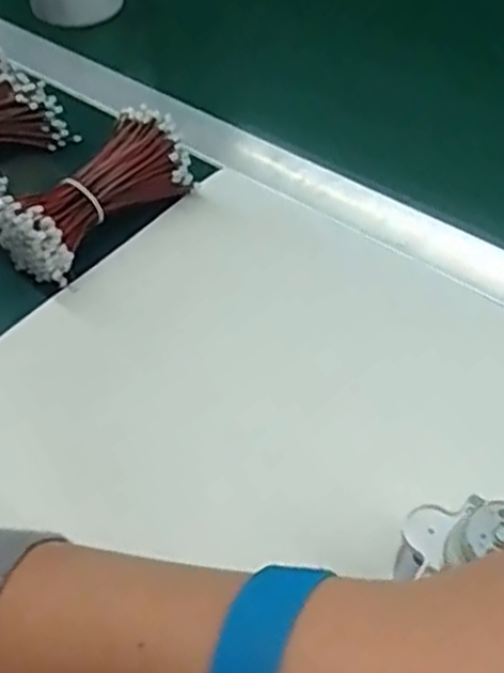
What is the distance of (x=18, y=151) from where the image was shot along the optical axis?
543 millimetres

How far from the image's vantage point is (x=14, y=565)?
24.6 centimetres

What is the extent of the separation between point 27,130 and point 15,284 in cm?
13.2

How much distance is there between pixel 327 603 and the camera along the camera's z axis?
21.7cm

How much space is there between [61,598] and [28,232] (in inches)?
9.84

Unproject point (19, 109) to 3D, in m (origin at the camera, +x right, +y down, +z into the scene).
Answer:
(-0.158, -0.155, 0.532)

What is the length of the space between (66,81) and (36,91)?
59 mm

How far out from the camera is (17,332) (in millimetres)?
446

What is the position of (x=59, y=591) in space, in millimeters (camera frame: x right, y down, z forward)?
(-58, 77, 240)

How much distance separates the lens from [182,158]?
0.480 metres

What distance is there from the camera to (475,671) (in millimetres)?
192

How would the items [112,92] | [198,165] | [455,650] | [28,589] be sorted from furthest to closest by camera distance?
1. [112,92]
2. [198,165]
3. [28,589]
4. [455,650]

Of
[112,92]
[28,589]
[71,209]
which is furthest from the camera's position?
[112,92]

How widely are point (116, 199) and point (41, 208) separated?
0.051m

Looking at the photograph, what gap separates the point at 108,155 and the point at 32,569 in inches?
11.47

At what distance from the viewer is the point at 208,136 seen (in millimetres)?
547

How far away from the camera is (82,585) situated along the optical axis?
0.242 metres

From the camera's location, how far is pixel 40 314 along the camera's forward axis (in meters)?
0.450

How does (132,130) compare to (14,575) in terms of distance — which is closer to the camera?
(14,575)

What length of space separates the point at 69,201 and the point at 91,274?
4.5 centimetres

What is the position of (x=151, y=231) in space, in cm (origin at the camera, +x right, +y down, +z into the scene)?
(-6.3, -6.6, 49.1)

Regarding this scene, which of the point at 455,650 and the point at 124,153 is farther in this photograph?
the point at 124,153

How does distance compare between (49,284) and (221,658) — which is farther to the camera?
(49,284)
